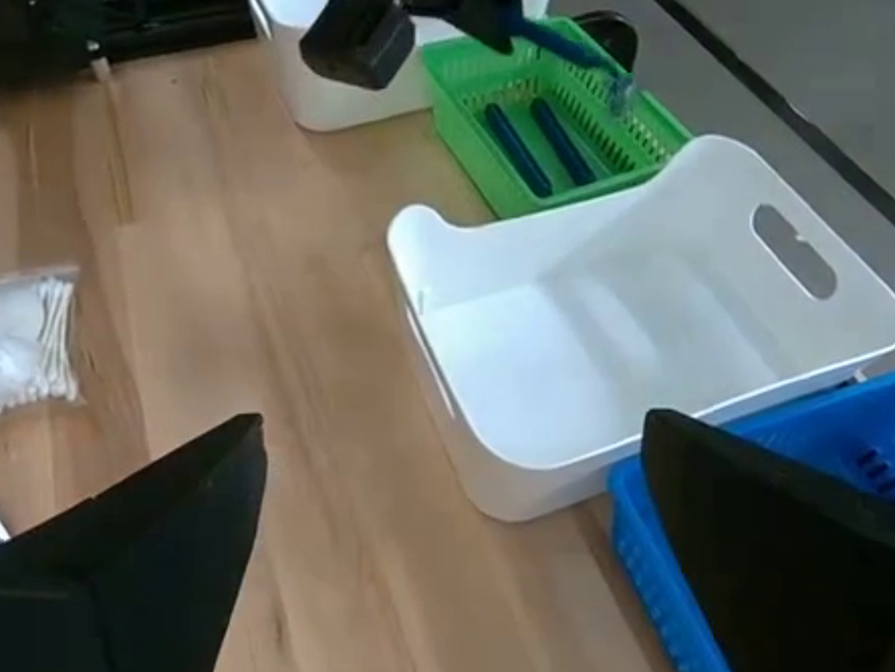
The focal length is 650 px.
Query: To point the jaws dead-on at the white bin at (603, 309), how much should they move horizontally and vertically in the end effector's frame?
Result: The alignment correction needed for the white bin at (603, 309) in the end effector's frame is 9.9 centimetres right and 6.6 centimetres down.
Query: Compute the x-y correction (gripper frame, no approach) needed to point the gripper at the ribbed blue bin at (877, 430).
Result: The sideways and vertical offset from the gripper's axis to the ribbed blue bin at (877, 430) is 20.2 centimetres right and 9.3 centimetres down.
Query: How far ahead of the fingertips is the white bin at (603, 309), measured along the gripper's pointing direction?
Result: Counting only the direction the gripper points, the white bin at (603, 309) is ahead of the jaw tips by 24.7 centimetres.
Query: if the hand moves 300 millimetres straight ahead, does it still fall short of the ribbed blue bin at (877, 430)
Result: no
